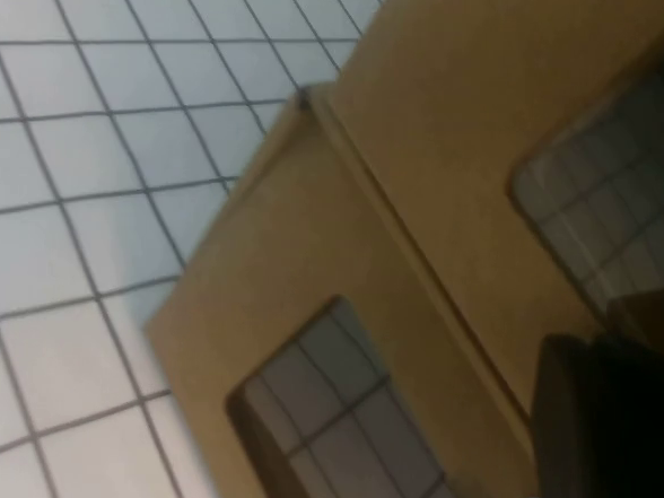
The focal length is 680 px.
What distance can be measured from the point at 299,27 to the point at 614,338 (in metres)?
0.39

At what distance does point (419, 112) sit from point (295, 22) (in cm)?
34.6

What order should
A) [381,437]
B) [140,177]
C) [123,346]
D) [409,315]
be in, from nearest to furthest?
[409,315], [381,437], [123,346], [140,177]

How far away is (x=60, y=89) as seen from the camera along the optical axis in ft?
1.11

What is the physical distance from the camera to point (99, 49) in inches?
14.39

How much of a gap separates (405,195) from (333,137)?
0.98 inches

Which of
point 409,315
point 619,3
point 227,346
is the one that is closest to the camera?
point 619,3

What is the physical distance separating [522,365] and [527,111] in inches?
1.92

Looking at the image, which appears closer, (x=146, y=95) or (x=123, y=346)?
(x=123, y=346)

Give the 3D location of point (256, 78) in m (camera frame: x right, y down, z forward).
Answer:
(-0.045, -0.102, 0.408)

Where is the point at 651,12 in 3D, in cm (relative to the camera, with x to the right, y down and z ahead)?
(4.7, -3.5, 10.3)

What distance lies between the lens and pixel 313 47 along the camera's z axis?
17.73 inches

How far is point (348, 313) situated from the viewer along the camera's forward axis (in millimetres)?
176

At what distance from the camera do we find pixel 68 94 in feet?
1.11

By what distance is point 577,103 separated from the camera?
0.375 feet

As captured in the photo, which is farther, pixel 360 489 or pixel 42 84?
pixel 42 84

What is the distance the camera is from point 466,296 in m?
0.14

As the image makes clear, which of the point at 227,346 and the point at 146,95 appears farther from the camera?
the point at 146,95

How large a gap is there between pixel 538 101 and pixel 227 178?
0.815 feet

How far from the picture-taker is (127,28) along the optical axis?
383 millimetres

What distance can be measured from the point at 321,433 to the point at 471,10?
0.430ft

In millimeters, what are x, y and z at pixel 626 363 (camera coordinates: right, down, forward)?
(44, 17, 103)

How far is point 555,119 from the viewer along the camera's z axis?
11.8 centimetres
